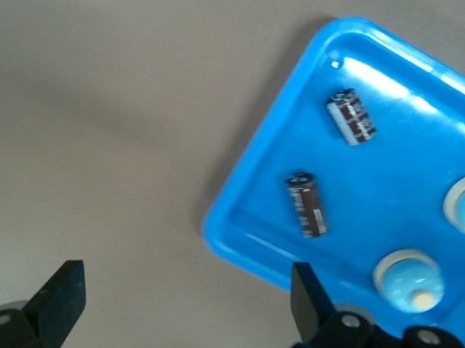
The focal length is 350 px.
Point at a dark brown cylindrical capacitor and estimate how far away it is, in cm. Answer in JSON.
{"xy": [345, 106], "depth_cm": 31.0}
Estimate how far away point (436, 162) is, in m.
0.35
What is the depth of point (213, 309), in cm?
42.1
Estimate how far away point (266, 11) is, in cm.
32.2
